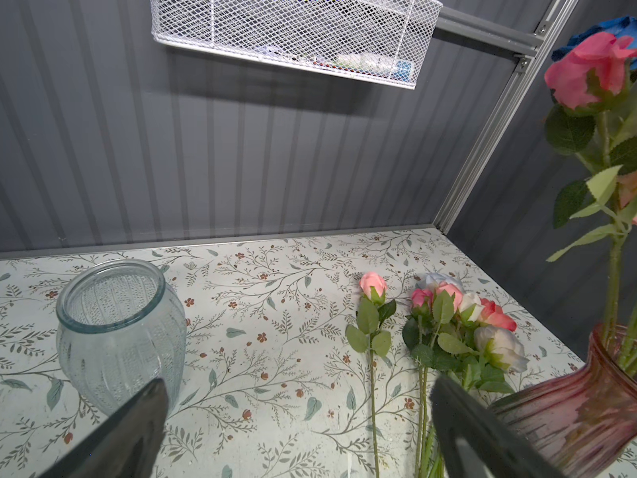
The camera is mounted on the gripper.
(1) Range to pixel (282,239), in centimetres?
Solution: Approximately 64.9 centimetres.
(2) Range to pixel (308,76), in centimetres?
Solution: Approximately 50.1 centimetres.
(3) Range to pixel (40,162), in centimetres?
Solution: Approximately 41.5 centimetres.
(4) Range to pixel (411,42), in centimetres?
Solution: Approximately 42.5 centimetres.
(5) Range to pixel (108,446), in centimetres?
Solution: Approximately 6.2 centimetres.
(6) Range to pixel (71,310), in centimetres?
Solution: Approximately 19.8 centimetres.
